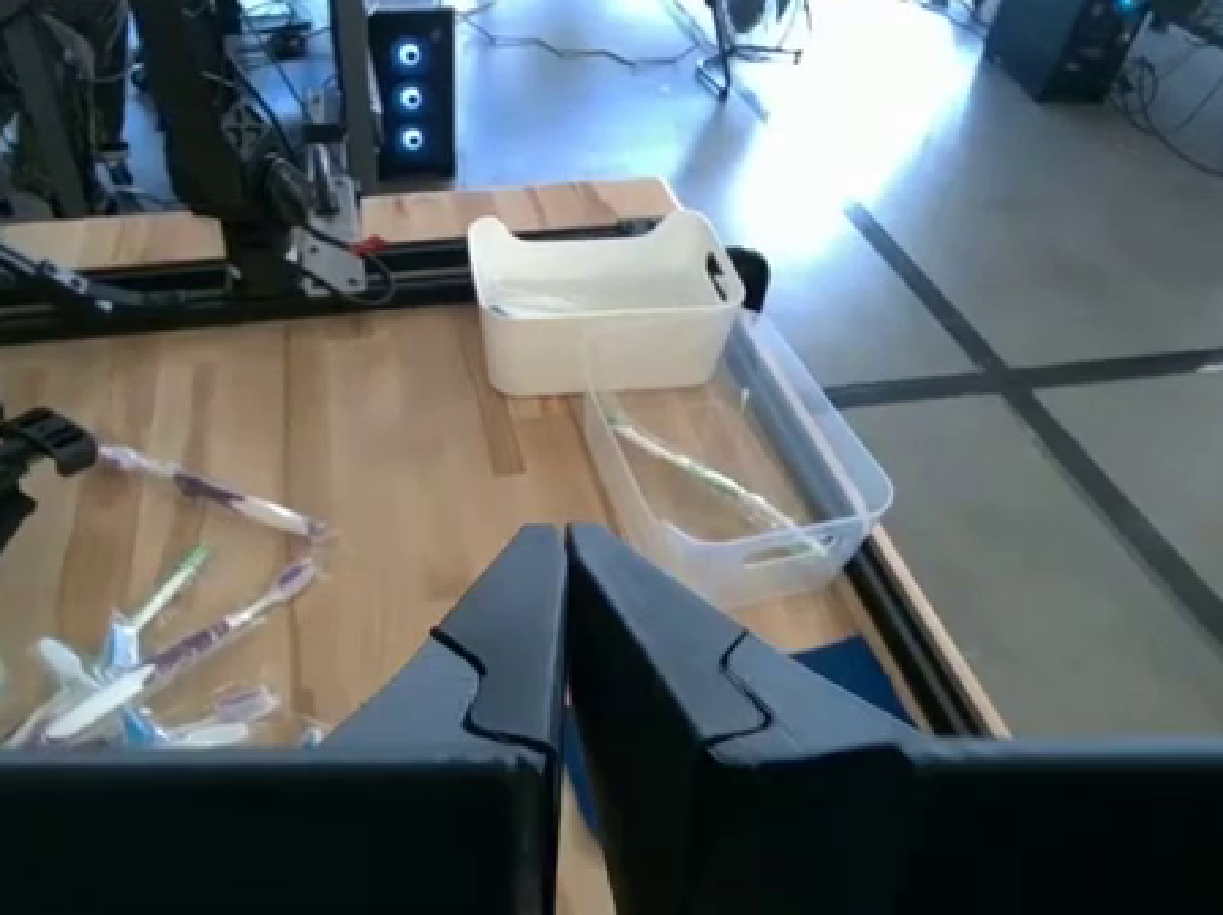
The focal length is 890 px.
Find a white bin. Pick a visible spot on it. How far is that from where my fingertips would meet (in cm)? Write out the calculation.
Where the fingertips would meet: pixel (580, 568), depth ≈ 10.9 cm
White bin: pixel (755, 426), depth ≈ 65.6 cm
Ahead = object depth − fingertip depth = 65.6 − 10.9 = 54.7 cm
Right of the fingertips ≈ 18.3 cm
Down from the fingertips ≈ -1.2 cm
Straight-line distance = √(ahead² + right² + down²) = √(54.7² + 18.3² + (-1.2)²) = 57.7 cm
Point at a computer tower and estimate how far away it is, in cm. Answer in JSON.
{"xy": [1063, 44], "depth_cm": 289.5}
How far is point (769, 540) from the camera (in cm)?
51.3
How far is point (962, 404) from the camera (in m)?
1.925
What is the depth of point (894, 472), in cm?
177.0
